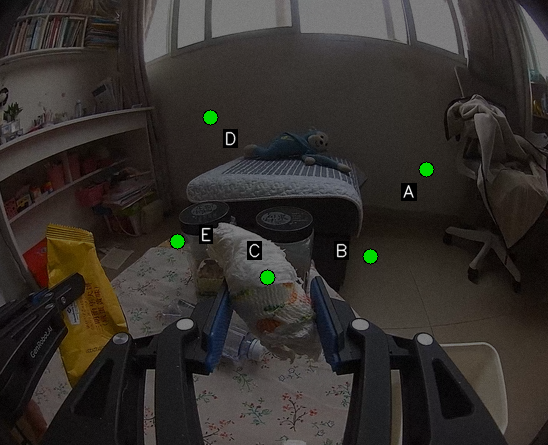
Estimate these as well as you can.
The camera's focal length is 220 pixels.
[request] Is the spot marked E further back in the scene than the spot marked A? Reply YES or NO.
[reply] NO
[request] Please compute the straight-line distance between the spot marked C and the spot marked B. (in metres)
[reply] About 0.935 m
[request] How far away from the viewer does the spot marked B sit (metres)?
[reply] About 0.917 m
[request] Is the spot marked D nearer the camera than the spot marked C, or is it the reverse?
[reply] The spot marked C
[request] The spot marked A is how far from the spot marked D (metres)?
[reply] About 1.254 m
